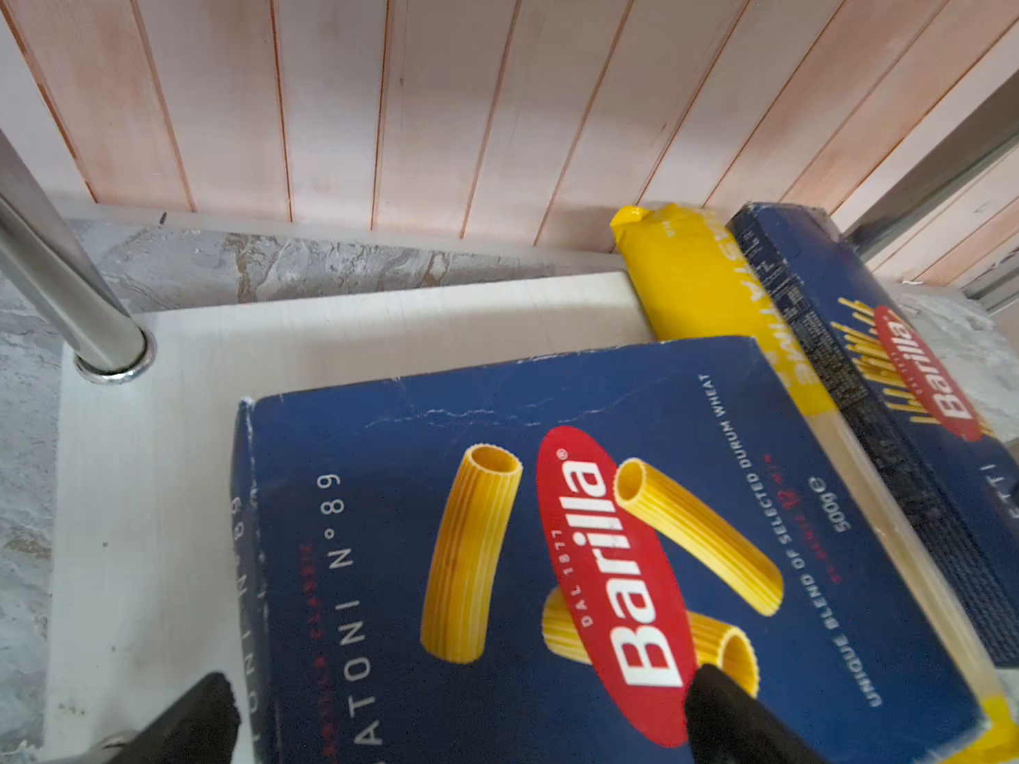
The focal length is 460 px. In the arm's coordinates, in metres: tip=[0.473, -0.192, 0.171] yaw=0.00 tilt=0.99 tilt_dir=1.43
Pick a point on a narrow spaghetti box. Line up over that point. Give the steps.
Narrow spaghetti box: at (915, 444)
Going straight down, the gripper lands at: (434, 698)
Error right in the image ≈ 0.260 m
Error up in the image ≈ 0.108 m
Image right, in the arm's axes = (cos(yaw), sin(yaw)) = (cos(0.00), sin(0.00)) = (1.000, 0.000)
Image up, in the arm's axes = (-sin(yaw), cos(yaw)) = (0.000, 1.000)
Move = error right × image right + error up × image up = 0.260 × (1.000, 0.000) + 0.108 × (0.000, 1.000) = (0.260, 0.108) m
Goal = tip + move = (0.473, -0.192) + (0.260, 0.108) = (0.733, -0.084) m
Distance to move = √(0.260² + 0.108²) = 0.282 m
Lined up before the move (within 0.02 m)? 0.282 ≥ 0.02, so no
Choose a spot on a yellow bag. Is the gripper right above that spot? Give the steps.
Yellow bag: at (692, 280)
Going straight down, the gripper lands at: (434, 698)
Error right in the image ≈ 0.157 m
Error up in the image ≈ 0.200 m
Image right, in the arm's axes = (cos(yaw), sin(yaw)) = (cos(0.00), sin(0.00)) = (1.000, 0.000)
Image up, in the arm's axes = (-sin(yaw), cos(yaw)) = (0.000, 1.000)
Move = error right × image right + error up × image up = 0.157 × (1.000, 0.000) + 0.200 × (0.000, 1.000) = (0.157, 0.200) m
Goal = tip + move = (0.473, -0.192) + (0.157, 0.200) = (0.630, 0.008) m
Distance to move = √(0.157² + 0.200²) = 0.254 m
Lined up (within 0.02 m)? 0.254 ≥ 0.02, so no
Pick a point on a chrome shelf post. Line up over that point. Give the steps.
Chrome shelf post: at (24, 214)
Going straight down, the gripper lands at: (434, 698)
Error right in the image ≈ -0.129 m
Error up in the image ≈ 0.121 m
Image right, in the arm's axes = (cos(yaw), sin(yaw)) = (cos(0.00), sin(0.00)) = (1.000, 0.000)
Image up, in the arm's axes = (-sin(yaw), cos(yaw)) = (0.000, 1.000)
Move = error right × image right + error up × image up = -0.129 × (1.000, 0.000) + 0.121 × (0.000, 1.000) = (-0.129, 0.121) m
Goal = tip + move = (0.473, -0.192) + (-0.129, 0.121) = (0.344, -0.071) m
Distance to move = √((-0.129)² + 0.121²) = 0.177 m
Lined up before the move (within 0.02 m)? 0.177 ≥ 0.02, so no
